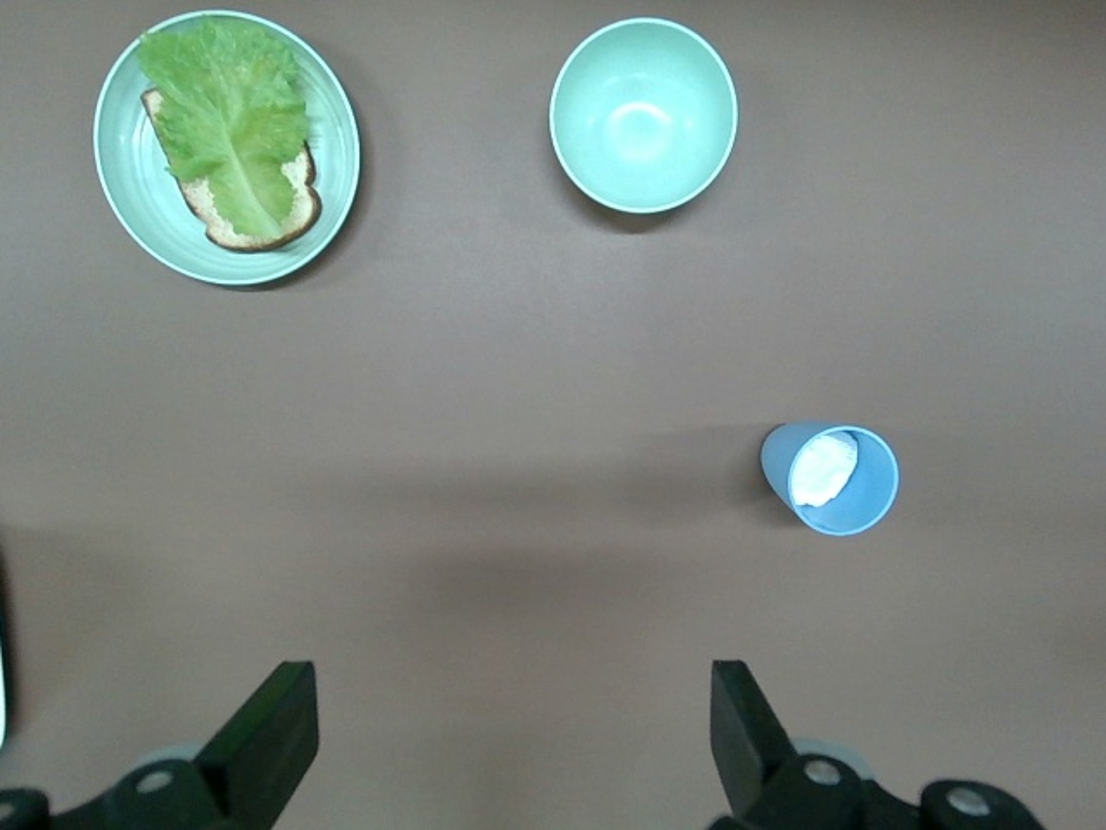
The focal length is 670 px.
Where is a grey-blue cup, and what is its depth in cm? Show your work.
Position in the image: (866, 500)
Endpoints: (768, 478), (897, 478)
Span in the image = 897 − 768 = 129 px
Actual span ≈ 9.0 cm
Distance from the camera = focal length × actual span / span in the image = 670 × 9.0 / 129 = 46.7 cm
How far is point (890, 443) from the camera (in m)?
0.566
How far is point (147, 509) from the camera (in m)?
0.562
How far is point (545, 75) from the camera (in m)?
0.517
